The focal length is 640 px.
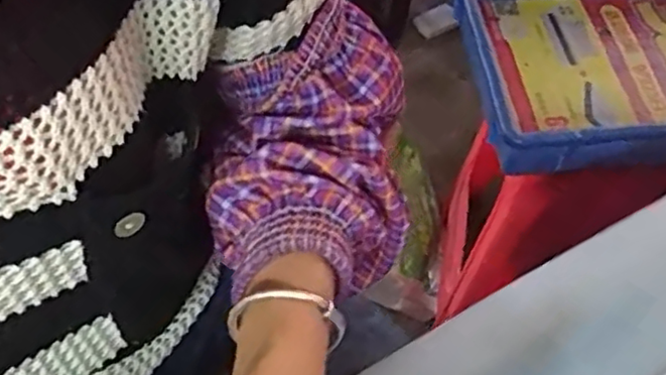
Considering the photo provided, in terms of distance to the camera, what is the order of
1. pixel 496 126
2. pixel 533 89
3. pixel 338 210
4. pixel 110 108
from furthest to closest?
pixel 533 89 → pixel 496 126 → pixel 338 210 → pixel 110 108

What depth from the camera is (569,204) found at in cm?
64.5

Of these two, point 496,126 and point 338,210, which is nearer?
point 338,210

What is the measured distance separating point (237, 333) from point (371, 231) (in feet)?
0.268

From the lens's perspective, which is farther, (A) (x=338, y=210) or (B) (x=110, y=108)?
(A) (x=338, y=210)

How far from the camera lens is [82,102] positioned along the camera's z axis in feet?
0.830

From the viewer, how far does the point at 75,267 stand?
27.9 centimetres

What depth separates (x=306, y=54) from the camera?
1.018ft

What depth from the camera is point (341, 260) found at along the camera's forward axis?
0.300m

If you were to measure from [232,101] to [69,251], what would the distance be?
0.110 m

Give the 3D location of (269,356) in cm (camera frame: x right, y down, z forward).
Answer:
(-2.4, 6.5, 25.0)

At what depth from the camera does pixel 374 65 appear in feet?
1.101

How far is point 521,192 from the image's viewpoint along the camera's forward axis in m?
0.681

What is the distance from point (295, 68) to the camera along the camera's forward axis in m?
0.312

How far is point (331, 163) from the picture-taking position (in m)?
0.305

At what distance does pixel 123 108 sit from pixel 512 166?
1.337ft

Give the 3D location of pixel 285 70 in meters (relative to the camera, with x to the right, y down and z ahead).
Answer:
(-0.022, -0.057, 0.314)

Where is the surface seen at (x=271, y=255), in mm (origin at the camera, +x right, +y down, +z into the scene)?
(-27, 31, 296)

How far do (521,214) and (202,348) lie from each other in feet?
1.320

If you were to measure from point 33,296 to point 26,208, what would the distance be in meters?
0.060

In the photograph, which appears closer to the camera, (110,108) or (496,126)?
(110,108)

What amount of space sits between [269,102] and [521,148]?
30.7 centimetres

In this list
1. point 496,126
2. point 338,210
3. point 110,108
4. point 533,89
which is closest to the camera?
point 110,108
